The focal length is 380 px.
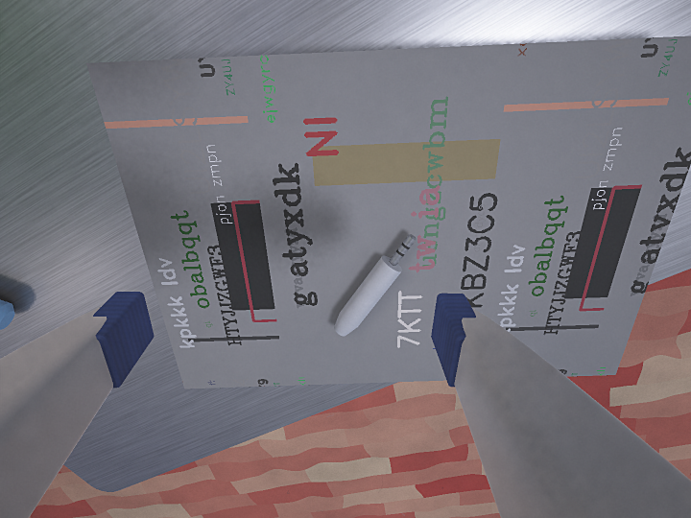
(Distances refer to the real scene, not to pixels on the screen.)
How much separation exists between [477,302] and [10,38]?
21.2 centimetres

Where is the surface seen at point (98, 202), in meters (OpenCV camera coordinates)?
(-0.112, -0.025, 0.174)

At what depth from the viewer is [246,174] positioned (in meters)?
0.141

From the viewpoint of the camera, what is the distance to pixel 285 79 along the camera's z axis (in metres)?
0.127

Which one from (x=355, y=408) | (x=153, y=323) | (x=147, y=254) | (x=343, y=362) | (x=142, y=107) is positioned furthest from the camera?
(x=355, y=408)

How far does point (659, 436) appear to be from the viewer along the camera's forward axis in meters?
0.246

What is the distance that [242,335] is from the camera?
0.569ft

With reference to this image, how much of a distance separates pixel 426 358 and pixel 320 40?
0.142 metres

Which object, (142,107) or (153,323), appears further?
(153,323)

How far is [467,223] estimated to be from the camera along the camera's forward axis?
15.0 cm

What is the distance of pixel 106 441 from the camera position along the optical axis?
0.243 meters

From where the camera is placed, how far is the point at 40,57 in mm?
148

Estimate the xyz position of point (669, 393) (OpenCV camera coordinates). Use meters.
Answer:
(0.194, 0.081, 0.230)

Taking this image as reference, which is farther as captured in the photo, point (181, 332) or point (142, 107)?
point (181, 332)

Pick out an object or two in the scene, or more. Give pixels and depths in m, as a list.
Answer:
- plug [371,290]: 0.152 m
- book [384,160]: 0.139 m

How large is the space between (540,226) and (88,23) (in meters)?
0.189

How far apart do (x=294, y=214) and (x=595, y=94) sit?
0.113 meters

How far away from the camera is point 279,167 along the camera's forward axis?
5.51 inches
